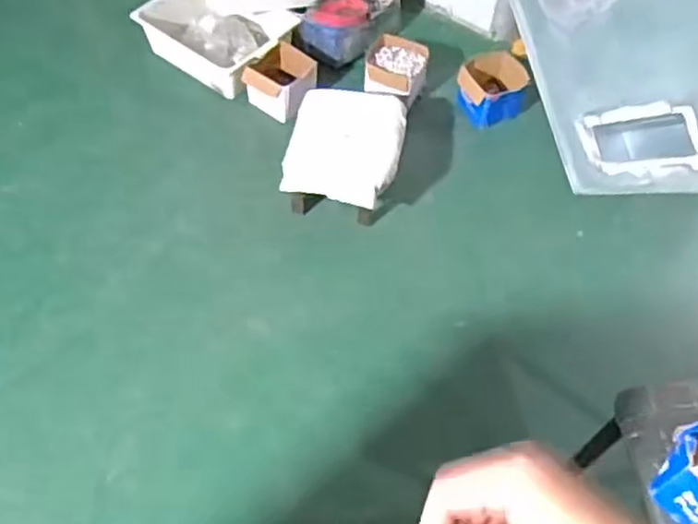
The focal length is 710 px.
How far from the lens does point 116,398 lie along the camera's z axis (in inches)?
56.78

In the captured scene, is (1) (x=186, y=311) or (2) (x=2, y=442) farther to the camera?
(1) (x=186, y=311)

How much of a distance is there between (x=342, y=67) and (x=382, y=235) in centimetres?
57.9

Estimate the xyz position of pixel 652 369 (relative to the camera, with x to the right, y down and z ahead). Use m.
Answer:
(0.657, 0.233, 1.548)

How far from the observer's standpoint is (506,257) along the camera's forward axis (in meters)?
1.629

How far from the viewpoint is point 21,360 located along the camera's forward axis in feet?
4.883

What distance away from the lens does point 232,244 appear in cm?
164.2

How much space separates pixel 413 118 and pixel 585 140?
927mm

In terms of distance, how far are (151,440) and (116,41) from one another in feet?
3.812

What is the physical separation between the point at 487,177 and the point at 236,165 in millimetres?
609

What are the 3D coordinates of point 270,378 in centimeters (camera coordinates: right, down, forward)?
(-16.2, 24.2, 148.1)

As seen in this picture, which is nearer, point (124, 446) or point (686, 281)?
point (124, 446)

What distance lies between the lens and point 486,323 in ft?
5.208

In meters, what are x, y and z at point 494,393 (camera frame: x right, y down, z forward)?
(0.299, 0.271, 1.470)

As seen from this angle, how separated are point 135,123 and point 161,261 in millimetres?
423

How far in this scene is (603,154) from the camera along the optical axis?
90.7 cm

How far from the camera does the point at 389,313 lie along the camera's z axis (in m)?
1.548

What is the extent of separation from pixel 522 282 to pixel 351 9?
85.8cm

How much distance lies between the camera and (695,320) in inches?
62.51

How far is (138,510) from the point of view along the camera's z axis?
131.2cm

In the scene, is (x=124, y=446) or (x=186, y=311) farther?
(x=186, y=311)
